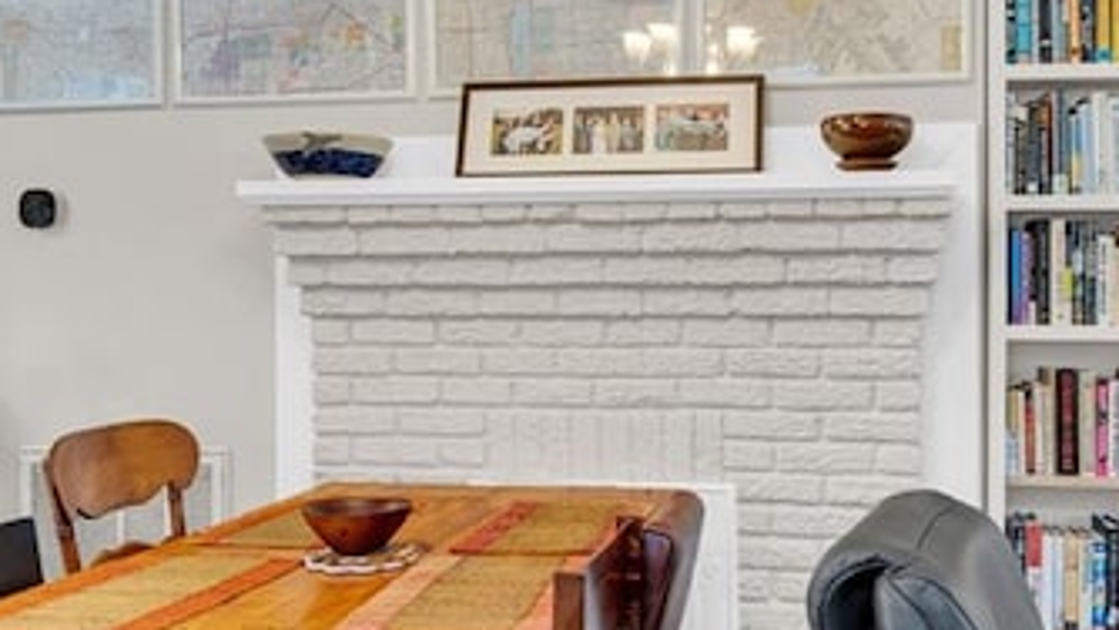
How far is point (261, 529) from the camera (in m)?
2.152
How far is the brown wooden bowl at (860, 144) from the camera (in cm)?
257.4
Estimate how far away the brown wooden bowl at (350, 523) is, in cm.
188.2
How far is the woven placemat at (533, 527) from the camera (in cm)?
223.3
